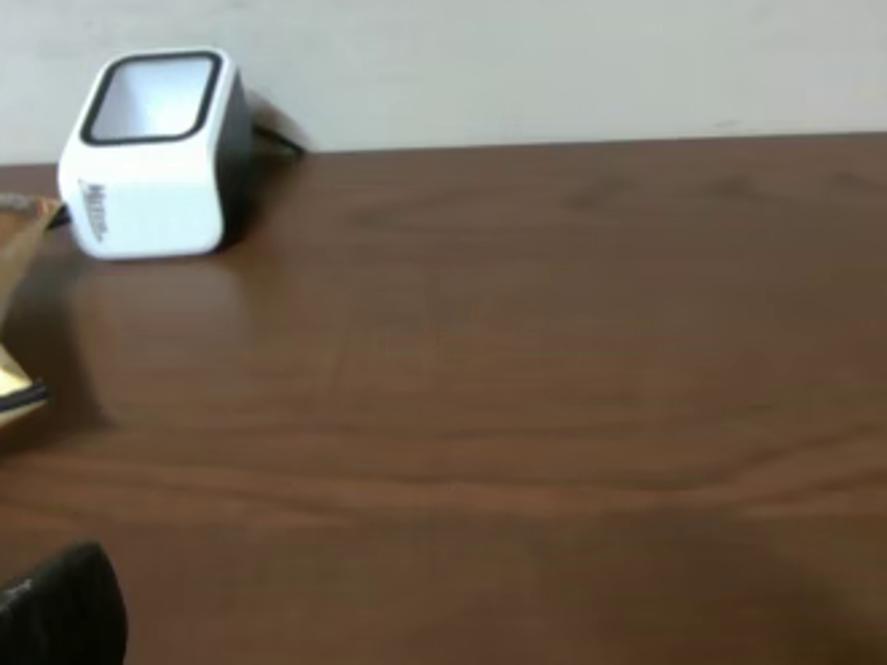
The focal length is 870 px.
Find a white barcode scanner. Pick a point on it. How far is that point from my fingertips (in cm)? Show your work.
Where the fingertips would meet: at (539, 602), depth ≈ 9.5 cm
White barcode scanner: at (154, 175), depth ≈ 47.0 cm
Forward = object depth - fingertip depth = 47.0 - 9.5 = 37.5 cm
Right of the fingertips ≈ -21.0 cm
Down from the fingertips ≈ -9.3 cm
Total distance = sqrt(forward^2 + right^2 + down^2) = sqrt(37.5^2 + (-21.0)^2 + (-9.3)^2) = 44.0 cm
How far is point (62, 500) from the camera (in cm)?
33.6
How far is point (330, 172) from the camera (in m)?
0.585
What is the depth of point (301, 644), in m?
0.275
